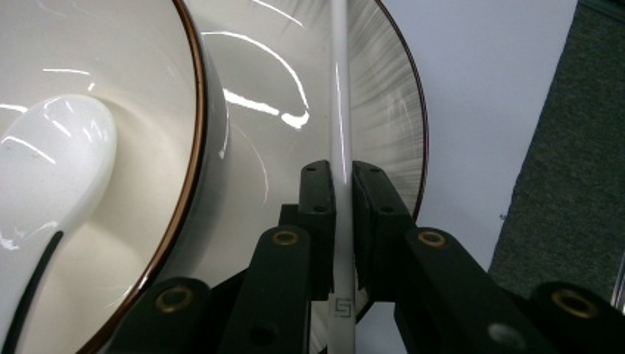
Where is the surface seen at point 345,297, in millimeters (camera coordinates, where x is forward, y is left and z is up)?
(88, -10, -33)

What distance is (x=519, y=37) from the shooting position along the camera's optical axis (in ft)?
0.60

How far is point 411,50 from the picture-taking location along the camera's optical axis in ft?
0.60

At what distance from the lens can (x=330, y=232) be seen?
3.14 inches

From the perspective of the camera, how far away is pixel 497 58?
0.18 meters

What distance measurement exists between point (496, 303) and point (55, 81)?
0.22 metres

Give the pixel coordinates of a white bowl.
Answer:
(193, 133)

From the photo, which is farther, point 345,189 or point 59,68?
point 59,68

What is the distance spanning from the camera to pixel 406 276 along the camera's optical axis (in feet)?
0.23

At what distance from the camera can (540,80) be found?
179 mm

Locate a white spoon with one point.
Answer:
(52,170)

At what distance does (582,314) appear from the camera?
5.5 cm

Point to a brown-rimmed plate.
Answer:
(280,81)

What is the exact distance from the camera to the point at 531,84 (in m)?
0.18

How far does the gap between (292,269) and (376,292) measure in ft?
0.10

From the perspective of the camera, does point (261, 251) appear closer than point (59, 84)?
Yes

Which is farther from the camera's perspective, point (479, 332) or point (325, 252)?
point (325, 252)

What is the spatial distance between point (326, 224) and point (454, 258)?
0.096ft

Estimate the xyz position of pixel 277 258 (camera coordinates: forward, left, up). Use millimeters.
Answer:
(65, 7, -16)

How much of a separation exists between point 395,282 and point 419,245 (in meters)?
0.01
